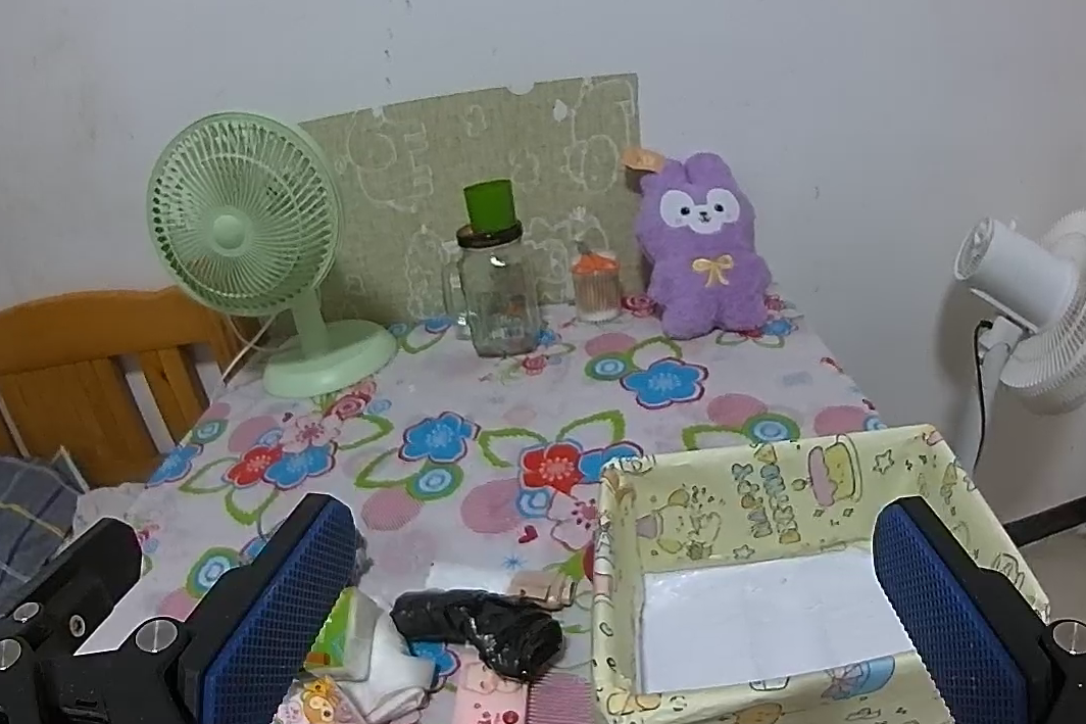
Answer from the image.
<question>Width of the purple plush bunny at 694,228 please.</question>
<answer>12.1 cm</answer>
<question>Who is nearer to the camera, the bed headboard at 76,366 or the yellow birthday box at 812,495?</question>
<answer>the yellow birthday box</answer>
